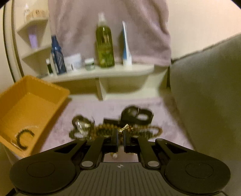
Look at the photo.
[request] checking depth order, the grey cushion located at x=207, y=90 or the point at x=186, y=98 nearer the camera?
[reply] grey cushion located at x=207, y=90
[request] How far does the watch located at x=81, y=125 lie from the point of view of this shot in inches? Digits only.
[reply] 9.6
[request] Less than 7.1 inches between the lens and the tray located at x=45, y=89?
[reply] No
[request] the depth at the point at x=189, y=41 in inches? Digits only.
[reply] 12.3
[request] Distance from camera: which is greater, the point at x=197, y=71 or the point at x=75, y=104?
[reply] point at x=75, y=104
[request] Which is farther from the spot the photo was taken from, the point at x=210, y=72 or the point at x=177, y=117?
[reply] point at x=177, y=117
[request] how far is the point at x=177, y=117 from the tray located at x=45, y=89 in real life
[inches] Digits only.
[reply] 17.4
[request] Please tell me the depth of the point at x=157, y=36 as seen from the camera. [inches] Digits only.
[reply] 11.6
